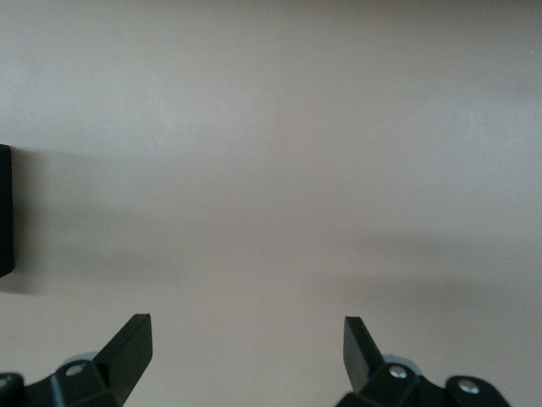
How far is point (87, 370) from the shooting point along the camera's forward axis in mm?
106

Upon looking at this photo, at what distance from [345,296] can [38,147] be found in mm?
559

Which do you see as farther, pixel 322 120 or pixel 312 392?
pixel 312 392

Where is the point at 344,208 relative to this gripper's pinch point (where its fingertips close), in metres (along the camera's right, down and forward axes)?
(0.122, -0.055, 0.349)

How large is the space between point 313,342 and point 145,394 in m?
0.317

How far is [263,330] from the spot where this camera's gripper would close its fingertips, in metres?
0.412

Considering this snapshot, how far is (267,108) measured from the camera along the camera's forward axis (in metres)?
0.502

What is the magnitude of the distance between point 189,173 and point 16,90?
0.312 meters

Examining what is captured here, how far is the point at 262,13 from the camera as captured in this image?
0.485m

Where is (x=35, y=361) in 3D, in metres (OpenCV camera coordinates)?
(-0.428, 0.282, 0.584)

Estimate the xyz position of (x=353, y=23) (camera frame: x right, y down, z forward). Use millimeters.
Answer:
(118, -267, 478)

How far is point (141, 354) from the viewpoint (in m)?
0.139

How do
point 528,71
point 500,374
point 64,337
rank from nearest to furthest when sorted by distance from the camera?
point 528,71 → point 500,374 → point 64,337

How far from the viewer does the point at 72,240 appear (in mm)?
551

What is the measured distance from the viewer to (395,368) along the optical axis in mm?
104

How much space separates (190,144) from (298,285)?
0.931ft

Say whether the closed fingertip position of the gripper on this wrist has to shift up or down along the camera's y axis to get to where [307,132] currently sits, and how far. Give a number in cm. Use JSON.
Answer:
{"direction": "up", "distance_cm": 17.0}

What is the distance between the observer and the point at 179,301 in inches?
21.71

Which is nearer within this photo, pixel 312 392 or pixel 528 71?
pixel 528 71

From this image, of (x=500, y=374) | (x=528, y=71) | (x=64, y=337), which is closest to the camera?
(x=528, y=71)

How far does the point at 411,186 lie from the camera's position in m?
0.502

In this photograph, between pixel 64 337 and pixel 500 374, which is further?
pixel 64 337

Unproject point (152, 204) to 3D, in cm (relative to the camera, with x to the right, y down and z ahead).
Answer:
(-19.6, 0.0, 53.3)

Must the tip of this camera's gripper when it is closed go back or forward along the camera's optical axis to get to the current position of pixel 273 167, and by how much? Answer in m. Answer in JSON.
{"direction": "forward", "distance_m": 0.349}

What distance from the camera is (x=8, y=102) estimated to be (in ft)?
1.733

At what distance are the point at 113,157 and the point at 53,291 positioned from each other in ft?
0.855

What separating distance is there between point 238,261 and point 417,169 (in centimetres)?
31.5
